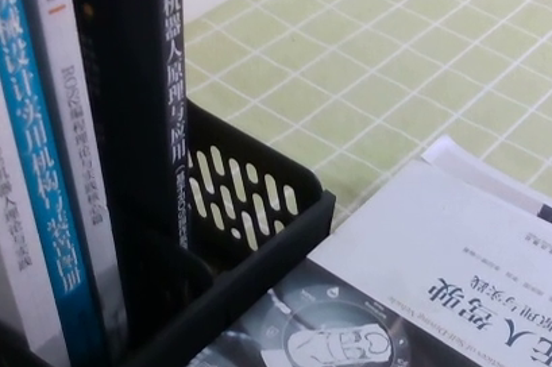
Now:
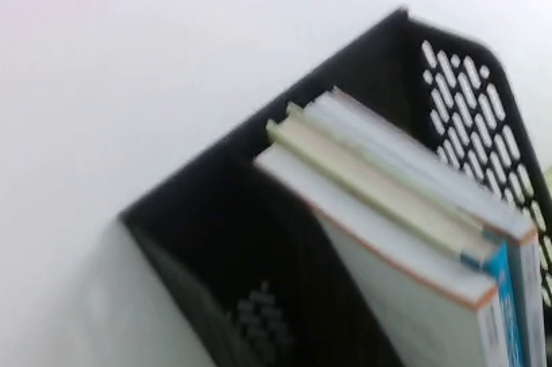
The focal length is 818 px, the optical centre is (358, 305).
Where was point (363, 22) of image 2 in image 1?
out of view
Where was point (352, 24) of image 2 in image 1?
out of view
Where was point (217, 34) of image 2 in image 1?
out of view
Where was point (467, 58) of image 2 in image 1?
out of view
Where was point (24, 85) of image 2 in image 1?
out of view
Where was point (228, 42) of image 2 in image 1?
out of view
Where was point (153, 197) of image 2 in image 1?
out of view
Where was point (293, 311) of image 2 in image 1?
out of view
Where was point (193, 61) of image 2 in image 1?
out of view
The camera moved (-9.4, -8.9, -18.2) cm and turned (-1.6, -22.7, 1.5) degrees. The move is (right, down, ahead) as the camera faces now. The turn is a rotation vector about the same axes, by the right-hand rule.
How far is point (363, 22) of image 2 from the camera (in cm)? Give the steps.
Same point in image 1: out of view, so can't triangulate
Estimated depth ≈ 57.5 cm
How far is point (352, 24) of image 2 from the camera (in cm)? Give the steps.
Same point in image 1: out of view, so can't triangulate
Estimated depth ≈ 56.9 cm
